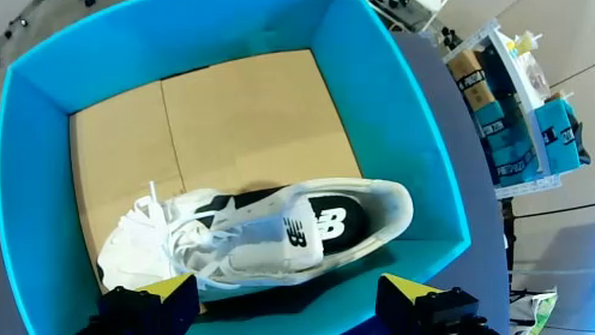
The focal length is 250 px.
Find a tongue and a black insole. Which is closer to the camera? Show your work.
Tongue: at (281, 241), depth ≈ 17.9 cm
Black insole: at (342, 220), depth ≈ 25.1 cm
Depths: 17.9 < 25.1
Closer to the camera: tongue
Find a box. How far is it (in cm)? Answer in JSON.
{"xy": [180, 29], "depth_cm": 20.6}
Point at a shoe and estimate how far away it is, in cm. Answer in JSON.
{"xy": [252, 241], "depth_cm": 18.0}
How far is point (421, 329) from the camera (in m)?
0.064
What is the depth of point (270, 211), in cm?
18.1
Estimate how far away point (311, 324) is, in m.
0.153
